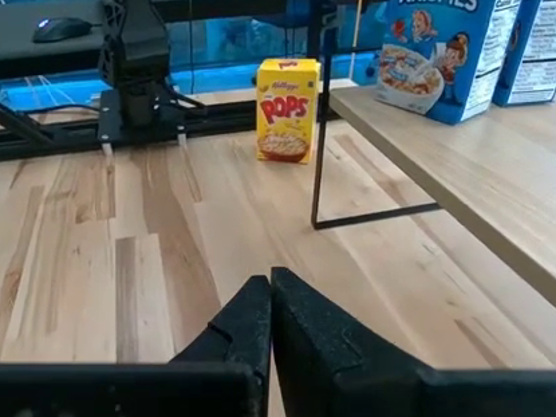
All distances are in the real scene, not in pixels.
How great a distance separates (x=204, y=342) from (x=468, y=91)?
296mm

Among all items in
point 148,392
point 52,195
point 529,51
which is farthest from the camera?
point 52,195

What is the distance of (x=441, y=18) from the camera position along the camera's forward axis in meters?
0.303

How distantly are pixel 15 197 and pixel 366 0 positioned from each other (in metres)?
2.164

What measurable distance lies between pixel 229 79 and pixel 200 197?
2733mm

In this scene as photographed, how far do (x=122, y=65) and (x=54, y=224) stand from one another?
0.225 m

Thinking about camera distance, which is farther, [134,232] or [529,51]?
[134,232]

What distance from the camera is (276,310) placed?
0.284 ft

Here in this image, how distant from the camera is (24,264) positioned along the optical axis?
397 millimetres

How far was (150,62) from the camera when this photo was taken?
0.550 m

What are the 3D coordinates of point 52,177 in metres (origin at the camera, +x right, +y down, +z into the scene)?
(-0.293, -0.040, 0.533)

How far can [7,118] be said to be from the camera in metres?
0.546

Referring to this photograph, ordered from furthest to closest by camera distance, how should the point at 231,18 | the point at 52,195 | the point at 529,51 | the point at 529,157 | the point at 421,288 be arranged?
the point at 231,18 → the point at 52,195 → the point at 421,288 → the point at 529,51 → the point at 529,157

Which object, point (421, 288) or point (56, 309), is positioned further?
point (421, 288)

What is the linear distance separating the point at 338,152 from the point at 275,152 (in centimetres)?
9.2

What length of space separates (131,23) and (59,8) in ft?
2.577

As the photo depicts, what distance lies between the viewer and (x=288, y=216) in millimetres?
482

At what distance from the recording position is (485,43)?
291mm

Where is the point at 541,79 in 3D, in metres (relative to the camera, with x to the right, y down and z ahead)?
(0.197, -0.097, 0.346)

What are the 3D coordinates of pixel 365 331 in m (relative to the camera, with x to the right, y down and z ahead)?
(0.014, 0.020, 0.073)

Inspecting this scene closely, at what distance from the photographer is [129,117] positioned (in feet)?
1.973

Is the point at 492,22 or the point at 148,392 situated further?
the point at 492,22

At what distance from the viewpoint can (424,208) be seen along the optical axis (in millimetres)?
500
